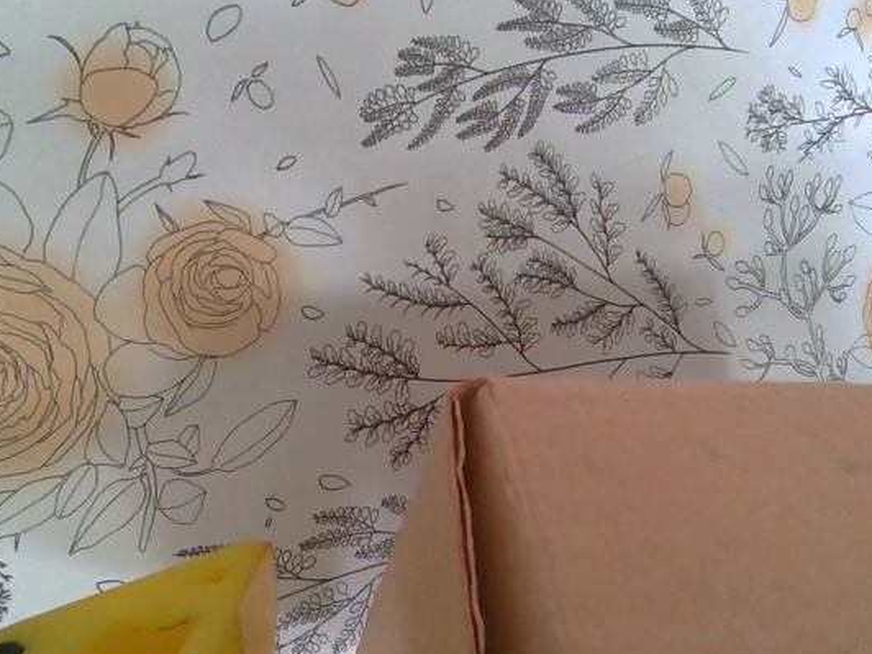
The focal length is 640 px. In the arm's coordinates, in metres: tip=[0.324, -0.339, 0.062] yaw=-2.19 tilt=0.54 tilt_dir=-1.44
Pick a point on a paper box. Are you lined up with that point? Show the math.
Paper box: pixel (641, 556)
Spot straight below the gripper: (373, 570)
Offset right in the picture ~ 0.011 m
Offset up in the picture ~ 0.016 m
Picture right, in the arm's axes = (cos(yaw), sin(yaw)) = (cos(-2.19), sin(-2.19)) = (-0.580, -0.814)
Picture up, in the arm's axes = (-sin(yaw), cos(yaw)) = (0.814, -0.580)
Move = offset right * picture right + offset up * picture up = 0.011 * (-0.580, -0.814) + 0.016 * (0.814, -0.580) = (0.007, -0.018) m
New position = tip + move = (0.324, -0.339) + (0.007, -0.018) = (0.331, -0.357) m
Distance to move = sqrt(0.007**2 + (-0.018)**2) = 0.019 m
Lined up (within 0.02 m)? 0.019 < 0.02, so yes
